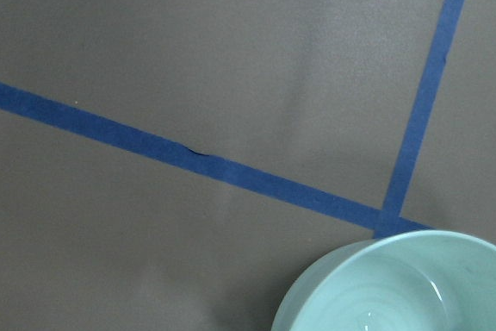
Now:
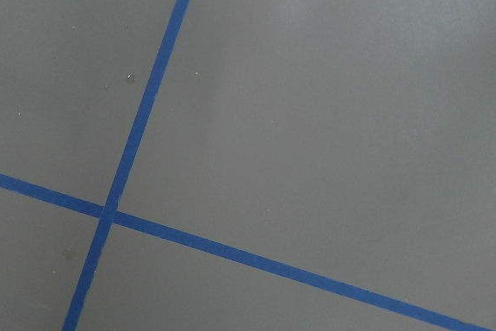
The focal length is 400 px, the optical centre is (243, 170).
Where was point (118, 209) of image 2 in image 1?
out of view
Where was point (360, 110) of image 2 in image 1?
out of view
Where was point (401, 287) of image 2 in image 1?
[68, 77]
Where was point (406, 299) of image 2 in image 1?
[78, 102]
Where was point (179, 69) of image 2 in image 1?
out of view
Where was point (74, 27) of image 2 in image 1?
out of view
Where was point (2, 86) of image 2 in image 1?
out of view
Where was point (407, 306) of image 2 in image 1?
[81, 116]
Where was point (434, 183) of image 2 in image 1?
out of view
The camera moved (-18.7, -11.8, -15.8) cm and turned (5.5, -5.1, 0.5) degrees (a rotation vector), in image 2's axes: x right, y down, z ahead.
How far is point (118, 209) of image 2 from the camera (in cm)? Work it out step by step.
Match in image 1: out of view, so can't triangulate
Depth ≈ 31.7 cm
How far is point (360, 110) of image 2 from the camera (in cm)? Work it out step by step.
Match in image 1: out of view, so can't triangulate
Depth ≈ 33.3 cm
